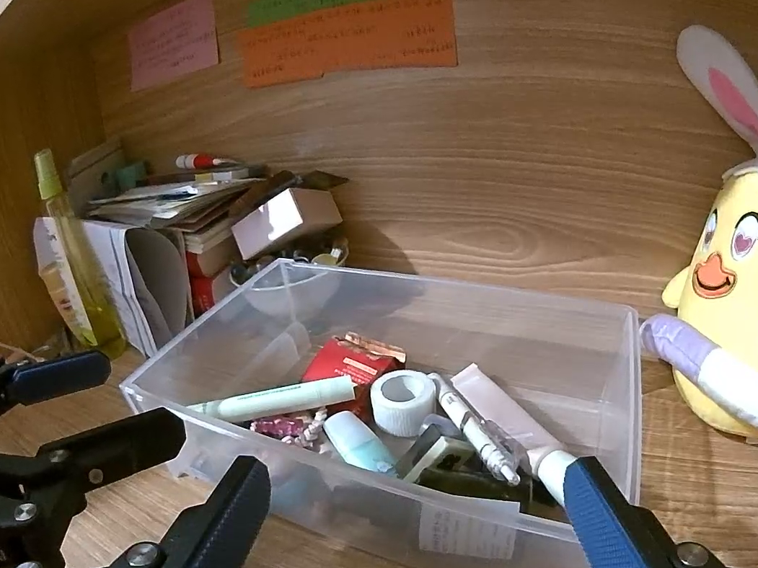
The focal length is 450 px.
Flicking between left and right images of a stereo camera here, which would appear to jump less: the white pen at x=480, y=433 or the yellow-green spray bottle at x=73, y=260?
the yellow-green spray bottle
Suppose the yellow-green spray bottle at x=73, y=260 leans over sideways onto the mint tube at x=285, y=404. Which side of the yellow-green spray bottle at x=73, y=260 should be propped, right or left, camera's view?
right
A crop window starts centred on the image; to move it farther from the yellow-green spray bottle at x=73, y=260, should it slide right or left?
right
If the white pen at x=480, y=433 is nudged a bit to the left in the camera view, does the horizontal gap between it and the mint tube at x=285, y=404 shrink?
yes
